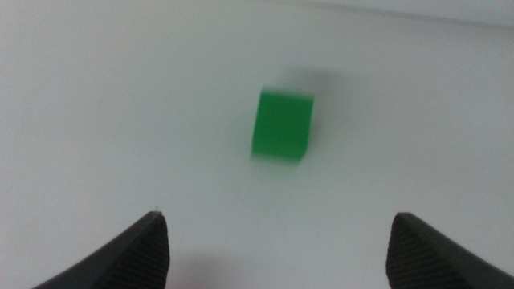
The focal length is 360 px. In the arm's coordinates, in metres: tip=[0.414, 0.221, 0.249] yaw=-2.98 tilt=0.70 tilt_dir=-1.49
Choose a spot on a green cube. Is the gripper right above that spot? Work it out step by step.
Green cube: pixel (284, 111)
Where the gripper would land: (246, 264)
Gap right in the image ≈ 0.030 m
Gap up in the image ≈ 0.129 m
Image right, in the arm's axes = (cos(yaw), sin(yaw)) = (cos(-2.98), sin(-2.98)) = (-0.987, -0.161)
Image up, in the arm's axes = (-sin(yaw), cos(yaw)) = (0.161, -0.987)
Move = gap right × image right + gap up × image up = 0.030 × (-0.987, -0.161) + 0.129 × (0.161, -0.987) = (-0.009, -0.132) m
Goal = tip + move = (0.414, 0.221) + (-0.009, -0.132) = (0.405, 0.089) m
Distance to move = √((-0.009)² + (-0.132)²) = 0.132 m
Lined up (within 0.02 m)? 0.132 ≥ 0.02, so no
